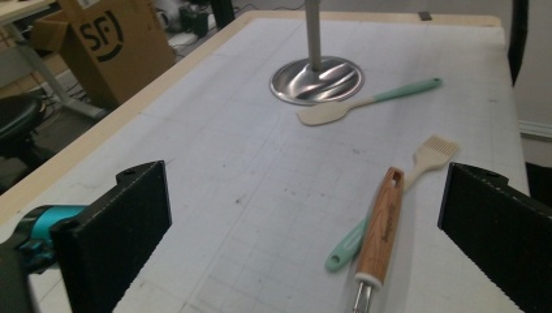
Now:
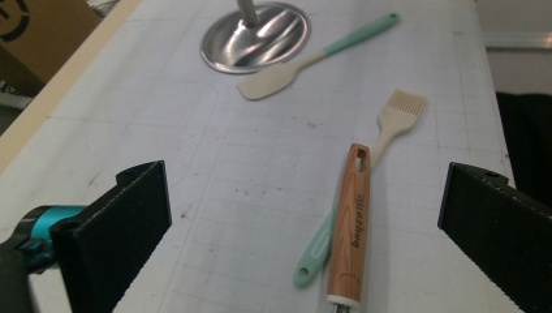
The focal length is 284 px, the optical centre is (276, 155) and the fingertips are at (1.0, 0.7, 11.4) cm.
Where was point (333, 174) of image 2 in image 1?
[370, 190]
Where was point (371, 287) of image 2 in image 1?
[393, 283]
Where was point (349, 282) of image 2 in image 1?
[375, 265]
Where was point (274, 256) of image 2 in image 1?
[310, 244]
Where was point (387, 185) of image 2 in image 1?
[416, 207]
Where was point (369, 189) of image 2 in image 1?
[400, 205]
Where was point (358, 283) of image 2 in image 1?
[383, 269]
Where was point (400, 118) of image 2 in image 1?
[434, 156]
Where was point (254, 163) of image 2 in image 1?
[303, 172]
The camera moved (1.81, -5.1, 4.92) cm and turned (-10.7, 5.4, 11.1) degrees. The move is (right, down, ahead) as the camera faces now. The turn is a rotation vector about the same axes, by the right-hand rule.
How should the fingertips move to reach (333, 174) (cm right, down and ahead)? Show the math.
Match in image 1: (370, 190)
Lens distortion: small
With the camera's turn undone = (370, 190) rotated by (10.7, -5.4, -11.1) degrees = (341, 121)
Shift in y = 121 - 174 = -53 px
Pixels from centre = 121 - 155 = -34 px
Depth = (focal length * move down - pixels from centre * move ahead) / shift = (284 * (-5.1) - (-34) * 4.92) / (-53) = (-1448.4 - (-167.28)) / (-53) = -1281.12 / (-53) = 24.2 cm
Right of the camera = (x - centre x) * depth / focal length = (333 - 276) * 24.2 / 284 = 4.9 cm
Down from the camera = (y - centre y) * depth / focal length = (174 - 155) * 24.2 / 284 = 1.6 cm
From the fingertips = (right, down, depth) - fingertips = (4.9, 1.6, 24.2) - (1.0, 0.7, 11.4) = (3.9, 0.9, 12.8) cm
Between the fingers? no
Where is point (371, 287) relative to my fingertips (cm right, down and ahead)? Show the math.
Match in image 1: (393, 283)
Lens distortion: small
With the camera's turn undone = (393, 283) rotated by (10.7, -5.4, -11.1) degrees = (373, 201)
Shift in y = 201 - 287 = -86 px
Pixels from centre = 201 - 155 = 46 px
Depth = (focal length * move down - pixels from centre * move ahead) / shift = (284 * (-5.1) - 46 * 4.92) / (-86) = (-1448.4 - 226.32) / (-86) = -1674.72 / (-86) = 19.5 cm
Right of the camera = (x - centre x) * depth / focal length = (371 - 276) * 19.5 / 284 = 6.5 cm
Down from the camera = (y - centre y) * depth / focal length = (287 - 155) * 19.5 / 284 = 9.1 cm
From the fingertips = (right, down, depth) - fingertips = (6.5, 9.1, 19.5) - (1.0, 0.7, 11.4) = (5.5, 8.4, 8.1) cm
Between the fingers? no
